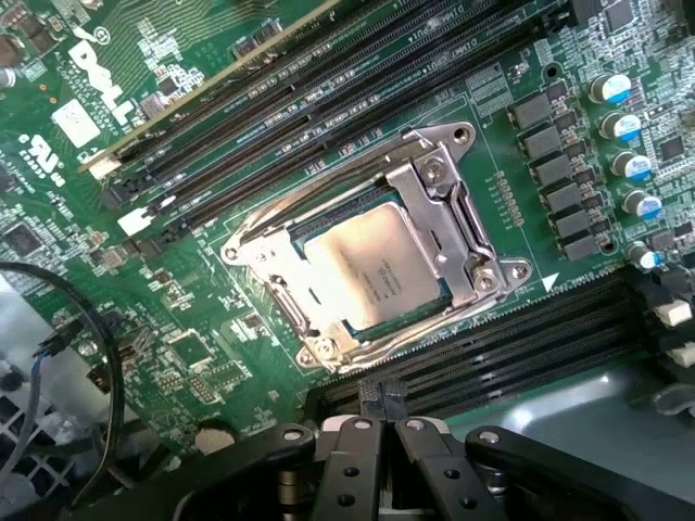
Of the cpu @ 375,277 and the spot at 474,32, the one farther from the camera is the cpu @ 375,277.
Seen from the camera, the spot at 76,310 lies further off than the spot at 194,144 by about 4 centimetres.
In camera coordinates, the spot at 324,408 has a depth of 19 centimetres.
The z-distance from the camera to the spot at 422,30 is 13 centimetres.
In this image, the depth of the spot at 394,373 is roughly 18 centimetres.
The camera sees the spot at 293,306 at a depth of 17 centimetres.
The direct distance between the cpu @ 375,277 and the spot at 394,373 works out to 5 centimetres.
